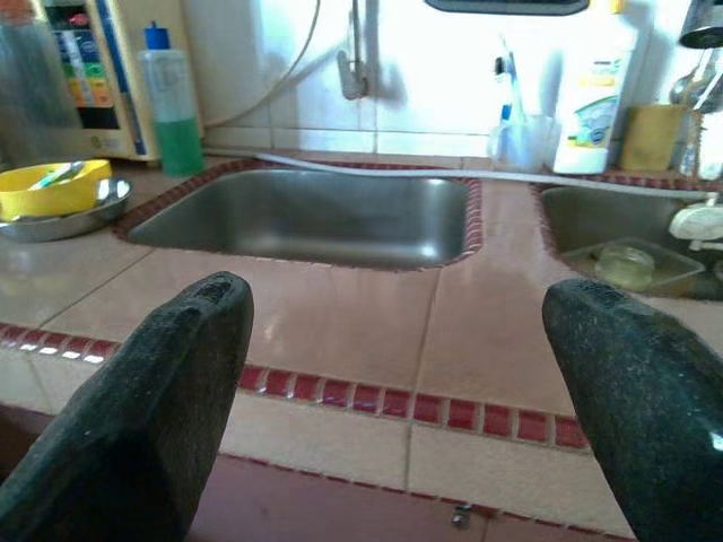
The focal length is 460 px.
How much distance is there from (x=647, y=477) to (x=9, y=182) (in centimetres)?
64.0

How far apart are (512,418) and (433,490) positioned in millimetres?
75

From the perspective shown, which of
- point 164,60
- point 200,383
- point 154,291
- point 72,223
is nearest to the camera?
point 200,383

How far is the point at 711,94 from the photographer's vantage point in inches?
22.21

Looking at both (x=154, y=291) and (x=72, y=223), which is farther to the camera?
(x=72, y=223)

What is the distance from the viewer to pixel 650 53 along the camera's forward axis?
0.623 meters

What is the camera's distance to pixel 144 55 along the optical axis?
1.999ft

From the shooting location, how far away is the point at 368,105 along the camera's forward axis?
75.1 cm

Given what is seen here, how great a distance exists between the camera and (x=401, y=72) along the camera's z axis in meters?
0.715

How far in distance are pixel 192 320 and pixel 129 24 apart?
2.276 ft

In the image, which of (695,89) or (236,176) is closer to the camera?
(695,89)

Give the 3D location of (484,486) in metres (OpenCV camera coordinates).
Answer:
(0.074, 0.132, 0.271)

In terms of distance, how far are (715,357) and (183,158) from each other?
704mm

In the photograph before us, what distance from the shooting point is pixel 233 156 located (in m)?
0.783

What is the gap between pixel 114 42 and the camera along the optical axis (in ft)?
2.008

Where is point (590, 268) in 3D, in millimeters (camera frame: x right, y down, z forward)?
(317, 4, 625)

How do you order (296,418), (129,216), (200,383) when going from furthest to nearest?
(129,216) > (296,418) > (200,383)

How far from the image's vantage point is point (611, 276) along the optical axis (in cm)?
46.3

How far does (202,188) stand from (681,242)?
69.2 centimetres

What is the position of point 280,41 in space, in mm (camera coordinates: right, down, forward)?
(-130, -365, 739)

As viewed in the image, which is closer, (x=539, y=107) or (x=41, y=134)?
(x=41, y=134)

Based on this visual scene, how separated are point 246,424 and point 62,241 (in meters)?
0.335

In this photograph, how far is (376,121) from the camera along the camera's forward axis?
2.494ft
